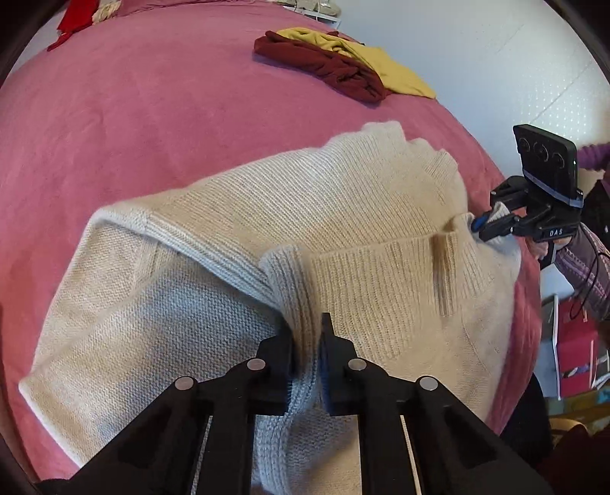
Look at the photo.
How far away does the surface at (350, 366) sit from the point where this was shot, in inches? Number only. 2.8
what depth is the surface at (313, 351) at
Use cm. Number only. 9.5
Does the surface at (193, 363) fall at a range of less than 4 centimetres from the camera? No
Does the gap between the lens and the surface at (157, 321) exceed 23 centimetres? No
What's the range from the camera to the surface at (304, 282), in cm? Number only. 10.1
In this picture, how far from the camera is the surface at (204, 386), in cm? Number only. 6.3
